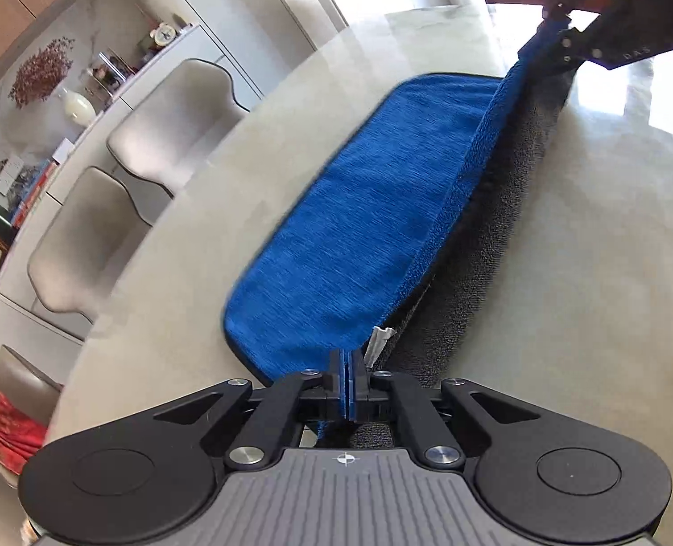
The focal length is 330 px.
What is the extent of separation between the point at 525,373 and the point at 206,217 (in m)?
0.403

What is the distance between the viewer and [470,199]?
20.9 cm

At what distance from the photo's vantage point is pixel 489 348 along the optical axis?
188mm

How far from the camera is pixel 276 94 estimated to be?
1.738 ft

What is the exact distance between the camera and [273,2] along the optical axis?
102.5 centimetres

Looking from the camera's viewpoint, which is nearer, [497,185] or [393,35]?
[497,185]

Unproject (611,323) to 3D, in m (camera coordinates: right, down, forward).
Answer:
(0.175, 0.032, 0.157)

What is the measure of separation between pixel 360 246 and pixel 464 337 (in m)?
0.113

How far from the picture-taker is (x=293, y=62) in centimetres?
122.6

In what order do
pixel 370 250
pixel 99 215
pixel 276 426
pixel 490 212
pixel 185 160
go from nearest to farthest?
pixel 276 426 → pixel 490 212 → pixel 370 250 → pixel 99 215 → pixel 185 160

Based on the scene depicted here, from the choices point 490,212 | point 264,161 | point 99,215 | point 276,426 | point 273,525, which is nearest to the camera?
point 273,525

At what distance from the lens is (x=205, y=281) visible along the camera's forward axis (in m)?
0.350

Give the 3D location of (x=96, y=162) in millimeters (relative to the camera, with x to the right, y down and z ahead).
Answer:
(-823, -379, 870)

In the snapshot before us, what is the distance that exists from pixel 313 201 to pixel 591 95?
1.077 ft

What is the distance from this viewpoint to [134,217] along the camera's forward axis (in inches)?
33.73

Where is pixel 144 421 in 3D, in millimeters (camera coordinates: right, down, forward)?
(-47, 36, 64)

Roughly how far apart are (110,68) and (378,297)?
137.8cm

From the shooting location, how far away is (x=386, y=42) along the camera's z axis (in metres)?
0.465

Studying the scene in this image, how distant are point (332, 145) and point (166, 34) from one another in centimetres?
112.4

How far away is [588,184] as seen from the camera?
204 mm

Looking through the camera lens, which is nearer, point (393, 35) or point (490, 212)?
point (490, 212)

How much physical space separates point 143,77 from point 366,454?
1.272 meters
